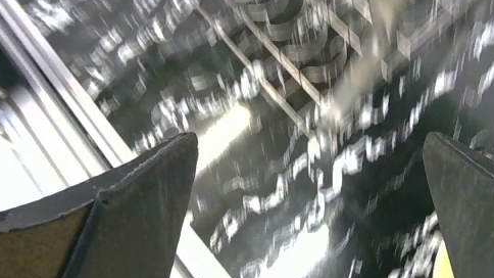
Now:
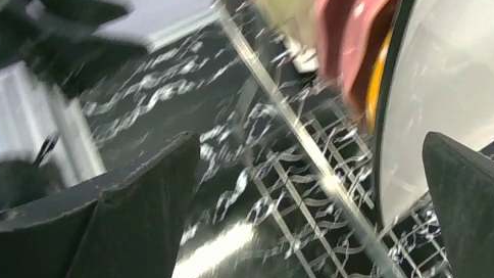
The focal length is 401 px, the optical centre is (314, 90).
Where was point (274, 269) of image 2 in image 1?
[198, 52]
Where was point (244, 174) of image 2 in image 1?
out of view
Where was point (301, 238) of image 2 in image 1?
[222, 21]
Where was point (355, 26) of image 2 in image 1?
out of view
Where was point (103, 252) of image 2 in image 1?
on the gripper
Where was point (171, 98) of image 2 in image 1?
out of view
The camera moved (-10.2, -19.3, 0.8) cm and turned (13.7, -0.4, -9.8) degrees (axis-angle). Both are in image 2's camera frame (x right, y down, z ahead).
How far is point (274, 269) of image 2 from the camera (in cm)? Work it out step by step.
Same point in image 1: (198, 52)
Lens distortion: small
Corrected for the turn = (198, 52) rotated by (-13.7, 0.4, 9.8) degrees = (201, 129)
Shift in y = 129 - 269 = -140 px
Pixels from centre = 129 - 90 = 39 px
Depth = (focal length * move down - pixels from centre * move ahead) / shift = (401 * (-19.3) - 39 * 0.8) / (-140) = (-7739.3 - 31.2) / (-140) = -7770.5 / (-140) = 55.5 cm
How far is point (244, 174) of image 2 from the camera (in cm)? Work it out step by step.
Same point in image 1: out of view, so can't triangulate
Depth ~ 62.4 cm
